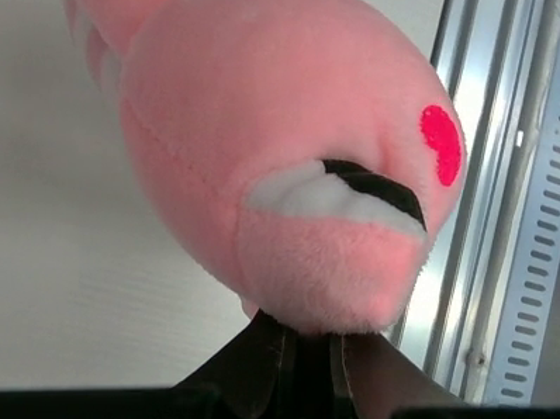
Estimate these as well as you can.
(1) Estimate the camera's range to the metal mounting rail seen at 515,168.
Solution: ~375 millimeters
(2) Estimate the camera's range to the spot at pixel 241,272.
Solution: ~107 millimeters
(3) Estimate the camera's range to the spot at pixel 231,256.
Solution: ~107 millimeters
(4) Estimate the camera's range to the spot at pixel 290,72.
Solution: ~108 millimeters
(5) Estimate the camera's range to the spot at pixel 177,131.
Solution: ~110 millimeters
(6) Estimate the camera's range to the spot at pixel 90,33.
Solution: ~144 millimeters
